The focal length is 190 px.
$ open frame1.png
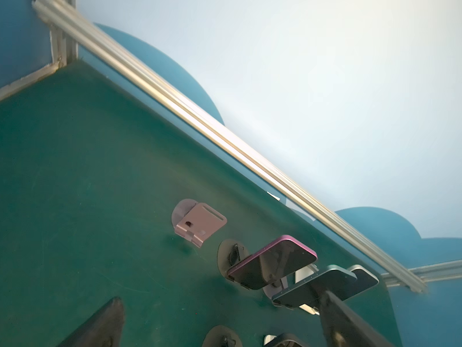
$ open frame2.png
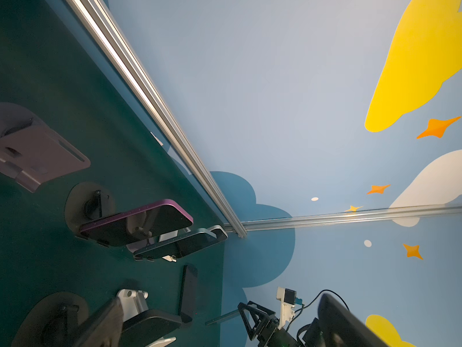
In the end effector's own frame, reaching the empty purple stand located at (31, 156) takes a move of 19.2 centimetres to the left, 3.0 centimetres up and 13.6 centimetres forward.
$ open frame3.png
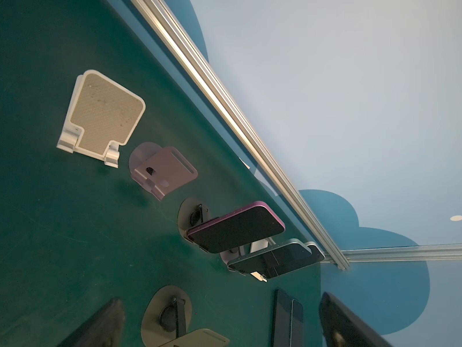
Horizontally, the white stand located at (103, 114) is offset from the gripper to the left.
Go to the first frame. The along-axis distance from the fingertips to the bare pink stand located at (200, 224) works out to 21.3 centimetres.
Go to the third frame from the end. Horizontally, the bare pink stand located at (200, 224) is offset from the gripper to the left.
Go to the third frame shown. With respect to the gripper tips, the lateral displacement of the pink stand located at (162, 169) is 8.0 centimetres to the left.
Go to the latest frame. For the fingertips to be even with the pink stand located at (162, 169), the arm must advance 19.9 centimetres.
